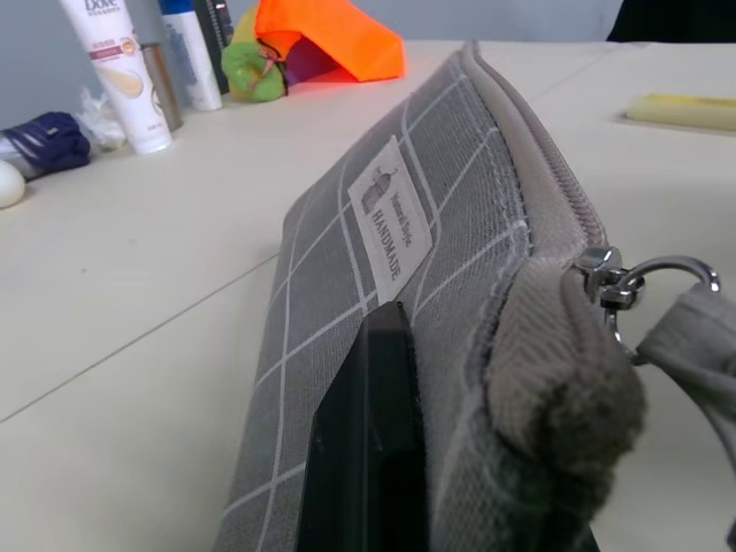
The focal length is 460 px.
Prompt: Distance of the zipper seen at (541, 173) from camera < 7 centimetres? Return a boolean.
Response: False

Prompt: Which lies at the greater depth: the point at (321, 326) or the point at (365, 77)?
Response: point at (365, 77)

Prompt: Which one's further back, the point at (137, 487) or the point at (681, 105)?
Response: point at (681, 105)

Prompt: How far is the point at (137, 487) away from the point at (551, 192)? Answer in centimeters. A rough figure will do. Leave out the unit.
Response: 15

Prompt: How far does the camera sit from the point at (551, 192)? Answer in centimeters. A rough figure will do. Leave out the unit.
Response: 8

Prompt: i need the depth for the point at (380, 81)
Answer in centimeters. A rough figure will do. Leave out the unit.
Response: 55

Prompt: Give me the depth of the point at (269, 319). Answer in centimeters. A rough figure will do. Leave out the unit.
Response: 18

